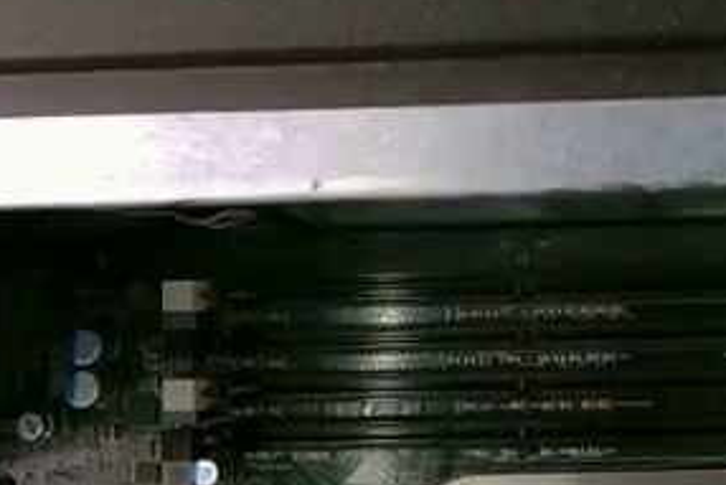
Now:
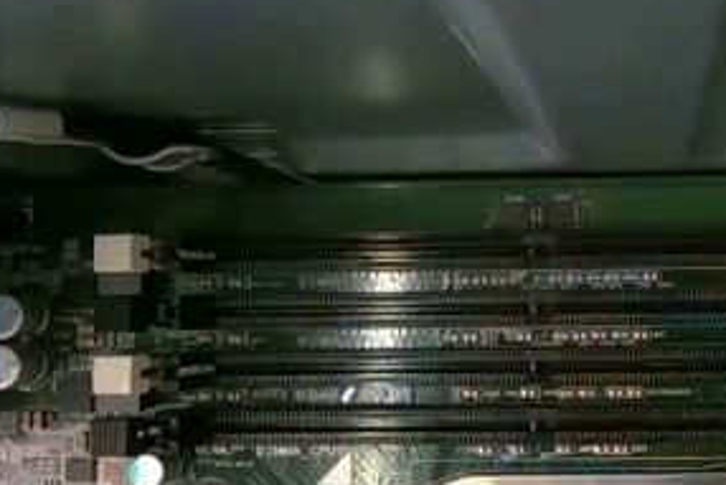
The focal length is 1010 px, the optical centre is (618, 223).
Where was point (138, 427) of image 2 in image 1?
[199, 437]
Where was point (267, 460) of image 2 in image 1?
[303, 463]
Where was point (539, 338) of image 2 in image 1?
[526, 361]
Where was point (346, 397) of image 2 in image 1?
[367, 410]
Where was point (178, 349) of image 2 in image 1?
[229, 372]
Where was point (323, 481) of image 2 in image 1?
[349, 479]
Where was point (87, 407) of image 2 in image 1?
[152, 421]
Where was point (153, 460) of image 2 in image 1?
[210, 464]
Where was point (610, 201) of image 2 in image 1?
[584, 247]
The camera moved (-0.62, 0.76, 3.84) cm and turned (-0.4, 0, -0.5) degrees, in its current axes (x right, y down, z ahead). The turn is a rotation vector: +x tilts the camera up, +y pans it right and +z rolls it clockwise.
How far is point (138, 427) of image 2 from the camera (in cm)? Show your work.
In image 1: (199, 437)
Lens distortion: small
Without the rotation = (199, 437) rotated by (0.4, 0, 0.5) degrees = (198, 426)
Parallax in x = 198 − 138 = 60 px
Pixels from centre = 198 − 618 = -420 px
Depth = (focal length × move right − pixels from centre × move ahead) / parallax = (1010 × (-0.62) − (-420) × 3.84) / 60 = (-626.2 − (-1612.8)) / 60 = 986.6 / 60 = 16.4 cm
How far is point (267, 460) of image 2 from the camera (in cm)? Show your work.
In image 1: (303, 463)
Lens distortion: small
Without the rotation = (303, 463) rotated by (0.4, 0, 0.5) degrees = (301, 453)
Parallax in x = 301 − 267 = 34 px
Pixels from centre = 301 − 618 = -317 px
Depth = (focal length × move right − pixels from centre × move ahead) / parallax = (1010 × (-0.62) − (-317) × 3.84) / 34 = (-626.2 − (-1217.28)) / 34 = 591.08 / 34 = 17.4 cm
